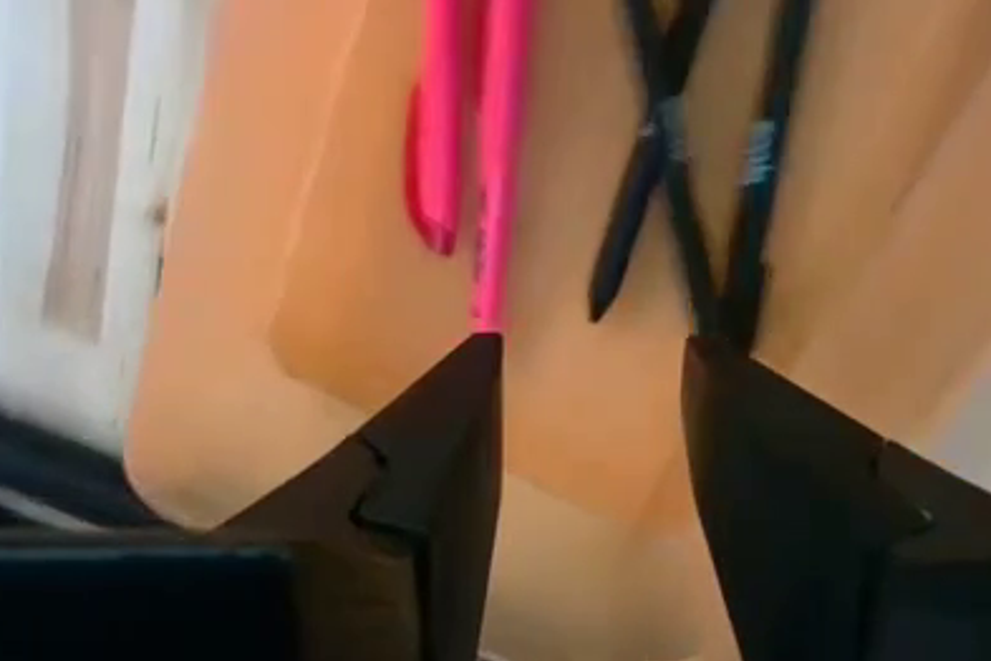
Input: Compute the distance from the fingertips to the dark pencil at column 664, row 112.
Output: 5.1 inches.
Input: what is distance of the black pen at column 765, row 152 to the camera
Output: 8.9 inches.
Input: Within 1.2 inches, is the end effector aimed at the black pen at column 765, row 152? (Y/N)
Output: N.
